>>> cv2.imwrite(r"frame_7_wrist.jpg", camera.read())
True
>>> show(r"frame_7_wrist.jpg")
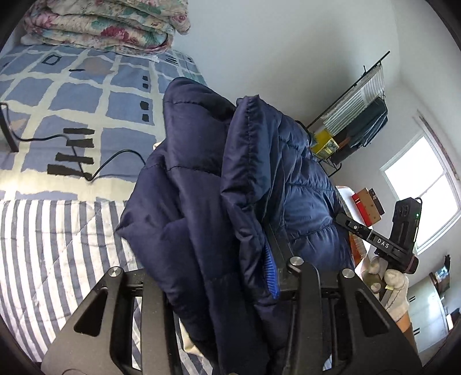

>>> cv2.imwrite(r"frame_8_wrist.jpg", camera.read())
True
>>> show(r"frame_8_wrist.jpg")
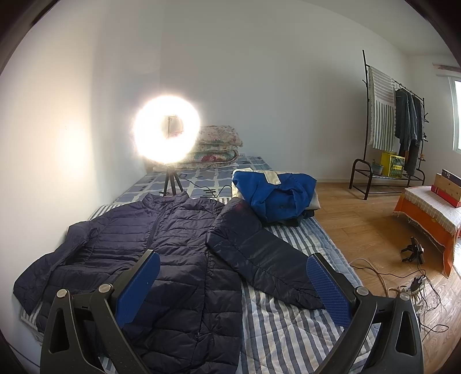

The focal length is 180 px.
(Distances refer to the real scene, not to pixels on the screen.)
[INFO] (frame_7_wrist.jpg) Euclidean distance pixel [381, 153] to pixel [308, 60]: 2.37 m
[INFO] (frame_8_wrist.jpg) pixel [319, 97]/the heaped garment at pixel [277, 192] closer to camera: the heaped garment at pixel [277, 192]
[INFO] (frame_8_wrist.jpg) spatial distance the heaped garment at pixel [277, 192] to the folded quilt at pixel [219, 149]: 0.82 m
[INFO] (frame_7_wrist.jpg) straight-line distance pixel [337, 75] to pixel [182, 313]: 1.95 m
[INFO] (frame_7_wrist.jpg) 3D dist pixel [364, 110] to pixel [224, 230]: 2.26 m
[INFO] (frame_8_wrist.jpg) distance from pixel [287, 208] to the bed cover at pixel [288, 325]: 0.38 m
